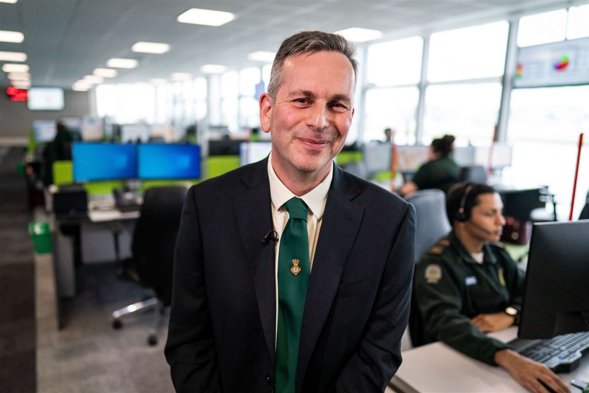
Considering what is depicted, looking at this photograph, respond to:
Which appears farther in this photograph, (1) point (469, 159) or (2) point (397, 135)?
(2) point (397, 135)

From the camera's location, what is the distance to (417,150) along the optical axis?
492 cm

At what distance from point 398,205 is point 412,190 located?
2988 mm

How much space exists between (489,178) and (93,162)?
13.9ft

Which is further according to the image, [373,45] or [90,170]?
[373,45]

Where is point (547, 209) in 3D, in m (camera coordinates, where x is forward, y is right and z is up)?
(3.92, 2.39, -0.12)

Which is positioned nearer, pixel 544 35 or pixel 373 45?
pixel 544 35

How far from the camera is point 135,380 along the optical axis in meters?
2.38

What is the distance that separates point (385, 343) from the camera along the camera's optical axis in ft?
3.28

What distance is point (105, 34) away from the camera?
6500mm

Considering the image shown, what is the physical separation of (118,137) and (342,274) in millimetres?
7294

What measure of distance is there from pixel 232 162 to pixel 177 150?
566mm

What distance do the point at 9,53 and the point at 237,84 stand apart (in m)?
5.50

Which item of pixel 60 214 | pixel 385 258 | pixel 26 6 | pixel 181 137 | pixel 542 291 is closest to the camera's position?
pixel 385 258

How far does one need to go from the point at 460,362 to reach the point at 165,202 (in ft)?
6.29

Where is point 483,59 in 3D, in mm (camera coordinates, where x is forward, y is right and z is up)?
(5984, 2712, 1974)

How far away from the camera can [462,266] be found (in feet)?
5.33

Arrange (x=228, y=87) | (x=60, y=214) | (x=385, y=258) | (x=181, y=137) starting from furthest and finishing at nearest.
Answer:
(x=228, y=87), (x=181, y=137), (x=60, y=214), (x=385, y=258)

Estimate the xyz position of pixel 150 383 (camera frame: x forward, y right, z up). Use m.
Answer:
(2.35, -0.82, -1.06)

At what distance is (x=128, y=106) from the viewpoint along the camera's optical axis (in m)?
19.5

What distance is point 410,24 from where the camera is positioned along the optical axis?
5.92 metres

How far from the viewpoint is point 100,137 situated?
252 inches

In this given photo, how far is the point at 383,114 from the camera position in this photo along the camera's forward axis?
8.16 meters
